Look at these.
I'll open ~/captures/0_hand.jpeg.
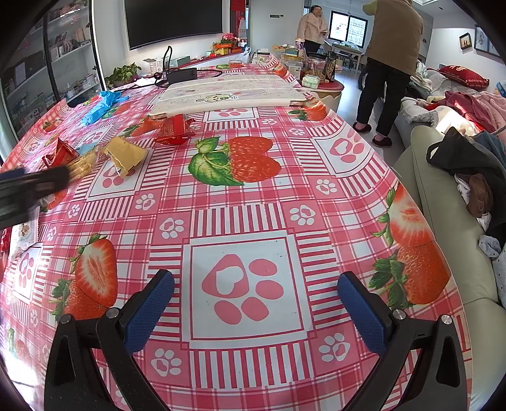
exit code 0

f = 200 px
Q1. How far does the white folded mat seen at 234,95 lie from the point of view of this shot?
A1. Estimated at 263 millimeters.

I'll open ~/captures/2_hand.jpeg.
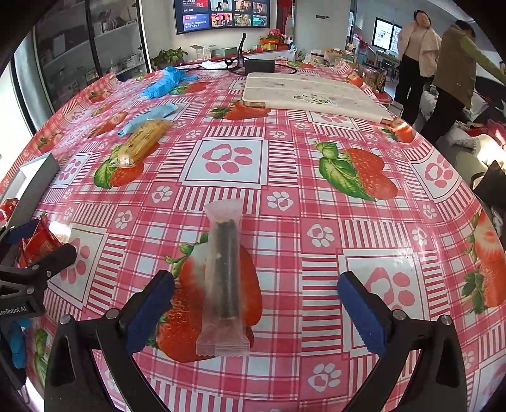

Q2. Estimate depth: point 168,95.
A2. Maybe 301 millimeters.

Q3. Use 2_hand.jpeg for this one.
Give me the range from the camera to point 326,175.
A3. 164 millimeters, roughly.

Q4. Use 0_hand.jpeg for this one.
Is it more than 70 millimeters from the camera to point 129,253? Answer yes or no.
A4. Yes.

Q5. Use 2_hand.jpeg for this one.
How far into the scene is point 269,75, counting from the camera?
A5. Point 269,75 sits about 324 millimeters away.

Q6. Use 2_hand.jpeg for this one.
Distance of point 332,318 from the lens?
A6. Roughly 99 millimeters.

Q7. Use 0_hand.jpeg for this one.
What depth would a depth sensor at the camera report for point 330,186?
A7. The depth is 160 millimeters.

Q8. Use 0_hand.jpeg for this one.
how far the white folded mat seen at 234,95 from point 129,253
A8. About 266 millimeters, straight-line.

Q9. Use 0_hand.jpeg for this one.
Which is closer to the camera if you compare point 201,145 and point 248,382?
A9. It's point 248,382.

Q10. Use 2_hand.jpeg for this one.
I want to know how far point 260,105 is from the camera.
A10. 240 millimeters, roughly.

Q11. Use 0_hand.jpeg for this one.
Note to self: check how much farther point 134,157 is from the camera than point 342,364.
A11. Point 134,157 sits 85 millimeters further back.

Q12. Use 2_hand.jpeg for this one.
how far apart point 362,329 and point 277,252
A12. About 71 millimeters apart.

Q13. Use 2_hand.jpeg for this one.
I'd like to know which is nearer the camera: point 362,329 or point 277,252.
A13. I'd say point 362,329.

